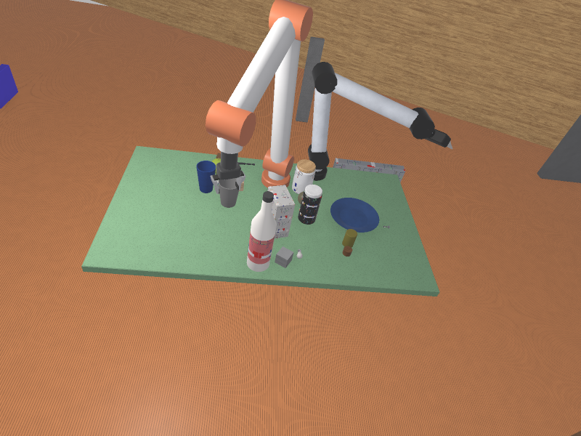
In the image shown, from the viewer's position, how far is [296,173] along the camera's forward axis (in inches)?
59.77

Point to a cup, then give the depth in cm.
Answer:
(205,176), 142.9 cm

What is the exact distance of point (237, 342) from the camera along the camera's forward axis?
6.644ft

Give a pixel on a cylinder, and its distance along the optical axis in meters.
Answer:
[349, 237], 1.366 meters

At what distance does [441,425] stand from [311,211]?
1.316m

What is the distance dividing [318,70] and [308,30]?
245mm

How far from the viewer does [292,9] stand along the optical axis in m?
1.052

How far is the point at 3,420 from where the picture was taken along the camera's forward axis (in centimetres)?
162.0

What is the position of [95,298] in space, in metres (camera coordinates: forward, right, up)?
(2.081, -1.046, -0.431)

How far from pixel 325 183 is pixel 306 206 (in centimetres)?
29.8

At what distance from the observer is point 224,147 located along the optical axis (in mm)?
1007

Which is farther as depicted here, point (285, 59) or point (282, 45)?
point (285, 59)

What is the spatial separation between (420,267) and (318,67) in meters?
0.796

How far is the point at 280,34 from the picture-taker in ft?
3.414

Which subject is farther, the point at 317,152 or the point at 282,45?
the point at 317,152

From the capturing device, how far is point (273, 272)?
4.176ft

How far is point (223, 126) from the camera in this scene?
0.956m

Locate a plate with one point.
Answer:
[354,214]

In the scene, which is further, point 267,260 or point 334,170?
point 334,170

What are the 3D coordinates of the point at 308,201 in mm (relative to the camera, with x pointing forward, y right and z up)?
(1375, 63, 58)

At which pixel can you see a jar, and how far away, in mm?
(303, 175), 1501 mm
